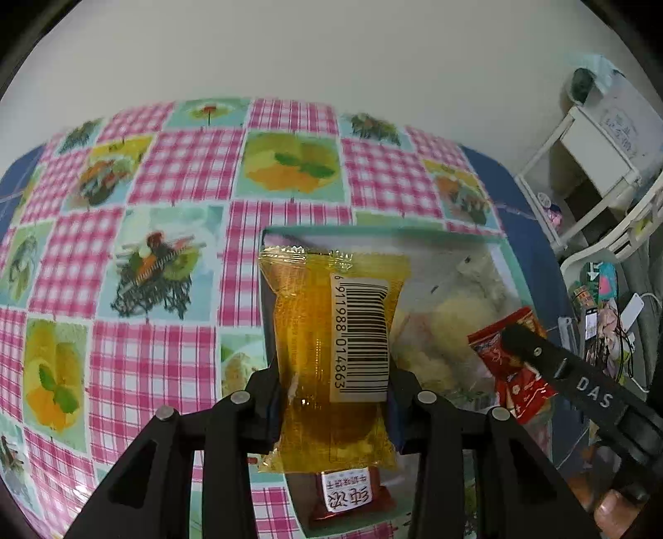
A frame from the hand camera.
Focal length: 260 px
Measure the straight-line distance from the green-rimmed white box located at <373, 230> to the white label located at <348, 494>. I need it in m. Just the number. 0.206
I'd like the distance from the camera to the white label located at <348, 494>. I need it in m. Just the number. 0.123
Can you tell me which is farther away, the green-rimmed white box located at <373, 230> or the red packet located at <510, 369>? green-rimmed white box
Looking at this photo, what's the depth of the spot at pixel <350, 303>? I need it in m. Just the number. 0.095
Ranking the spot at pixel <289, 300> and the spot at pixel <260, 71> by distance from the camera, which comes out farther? spot at pixel <260, 71>
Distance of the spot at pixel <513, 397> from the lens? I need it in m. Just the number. 0.135
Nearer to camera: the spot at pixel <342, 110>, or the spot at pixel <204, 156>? spot at pixel <204, 156>
